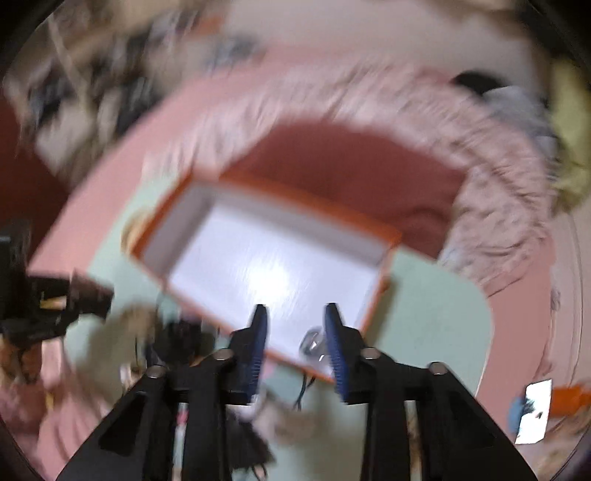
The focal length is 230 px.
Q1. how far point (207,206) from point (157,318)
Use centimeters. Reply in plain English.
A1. The actual distance between point (207,206) and point (157,318) is close to 15.8 cm.

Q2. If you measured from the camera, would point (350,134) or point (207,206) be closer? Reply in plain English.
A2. When point (350,134) and point (207,206) are compared by distance to the camera, the closer is point (207,206).

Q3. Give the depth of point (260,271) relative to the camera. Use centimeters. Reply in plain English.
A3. Along the camera's viewing axis, point (260,271) is 24.8 cm out.

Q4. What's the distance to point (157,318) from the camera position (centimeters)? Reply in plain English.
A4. Point (157,318) is at a depth of 22.8 cm.

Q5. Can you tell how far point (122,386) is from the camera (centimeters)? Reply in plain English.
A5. The camera depth at point (122,386) is 19.5 cm.

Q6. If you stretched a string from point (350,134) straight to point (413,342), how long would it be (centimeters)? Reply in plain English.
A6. The distance separating point (350,134) and point (413,342) is roughly 31.2 cm.

